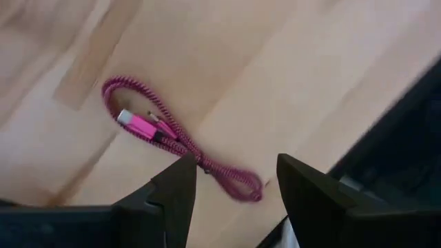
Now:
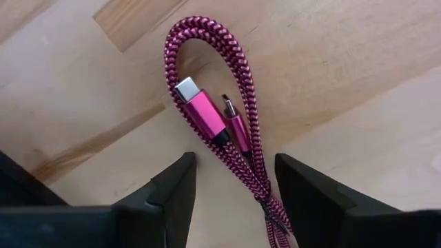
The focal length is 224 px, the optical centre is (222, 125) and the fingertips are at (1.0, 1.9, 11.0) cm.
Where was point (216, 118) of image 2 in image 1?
[149, 126]
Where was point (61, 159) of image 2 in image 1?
[63, 191]
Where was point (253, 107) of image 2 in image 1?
[166, 112]
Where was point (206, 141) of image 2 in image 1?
[149, 142]
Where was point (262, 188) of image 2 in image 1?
[194, 154]
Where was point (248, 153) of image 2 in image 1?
[178, 139]
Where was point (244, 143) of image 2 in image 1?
[172, 134]
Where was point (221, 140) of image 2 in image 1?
[158, 137]
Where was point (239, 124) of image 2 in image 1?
[164, 125]
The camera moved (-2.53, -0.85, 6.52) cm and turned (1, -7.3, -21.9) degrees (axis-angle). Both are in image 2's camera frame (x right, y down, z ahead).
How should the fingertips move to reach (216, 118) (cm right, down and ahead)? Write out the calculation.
In image 1: (149, 126)
Lens distortion: small
Corrected for the turn = (149, 126) rotated by (-1, 7.3, 21.9) degrees = (183, 109)
Parallax in x = 183 - 216 = -33 px
Pixels from centre = 183 - 222 = -39 px
Depth = (focal length * move right - pixels from centre * move ahead) / parallax = (224 * (-2.53) - (-39) * 6.52) / (-33) = (-566.72 - (-254.28)) / (-33) = -312.44 / (-33) = 9.5 cm
Right of the camera = (x - centre x) * depth / focal length = (216 - 222) * 9.5 / 224 = -0.3 cm
Down from the camera = (y - centre y) * depth / focal length = (118 - 125) * 9.5 / 224 = -0.3 cm
From the fingertips = (right, down, depth) - fingertips = (-0.3, -0.3, 9.5) - (1.0, 1.9, 11.0) = (-1.3, -2.2, -1.5) cm
Between the fingers? no
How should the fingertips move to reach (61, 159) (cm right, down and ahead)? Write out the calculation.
In image 1: (63, 191)
Lens distortion: small
Corrected for the turn = (63, 191) rotated by (-1, 7.3, 21.9) degrees = (89, 136)
Parallax in x = 89 - 61 = 28 px
Pixels from centre = 89 - 222 = -133 px
Depth = (focal length * move right - pixels from centre * move ahead) / parallax = (224 * (-2.53) - (-133) * 6.52) / 28 = (-566.72 - (-867.16)) / 28 = 300.44 / 28 = 10.7 cm
Right of the camera = (x - centre x) * depth / focal length = (61 - 222) * 10.7 / 224 = -7.7 cm
Down from the camera = (y - centre y) * depth / focal length = (159 - 125) * 10.7 / 224 = 1.6 cm
From the fingertips = (right, down, depth) - fingertips = (-7.7, 1.6, 10.7) - (1.0, 1.9, 11.0) = (-8.7, -0.3, -0.3) cm
Between the fingers? no
